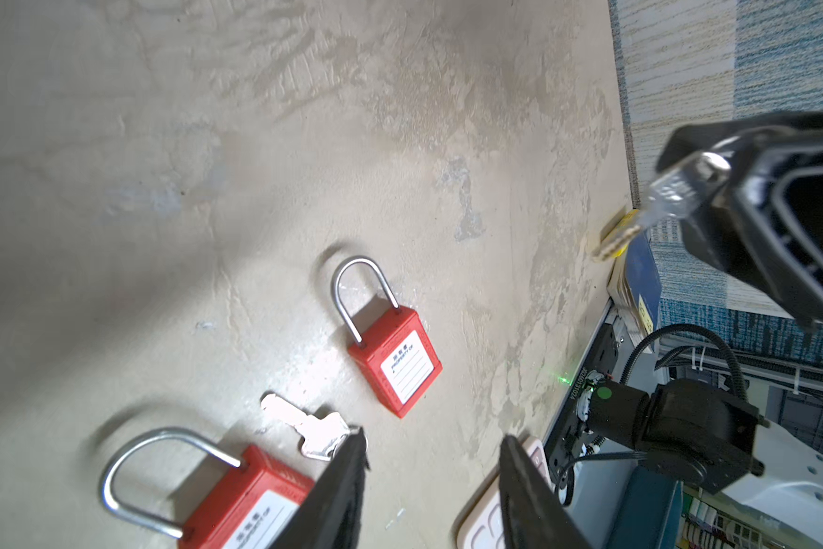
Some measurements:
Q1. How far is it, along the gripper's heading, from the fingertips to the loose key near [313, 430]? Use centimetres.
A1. 5.1cm

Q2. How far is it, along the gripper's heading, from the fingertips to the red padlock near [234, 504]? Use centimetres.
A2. 1.3cm

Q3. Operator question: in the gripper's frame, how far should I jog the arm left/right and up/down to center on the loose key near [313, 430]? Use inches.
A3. left 2.4in and down 2.1in

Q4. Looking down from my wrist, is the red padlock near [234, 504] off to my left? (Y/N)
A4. Y

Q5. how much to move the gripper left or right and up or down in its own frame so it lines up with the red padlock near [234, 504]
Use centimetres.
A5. left 7.8cm and down 4.5cm

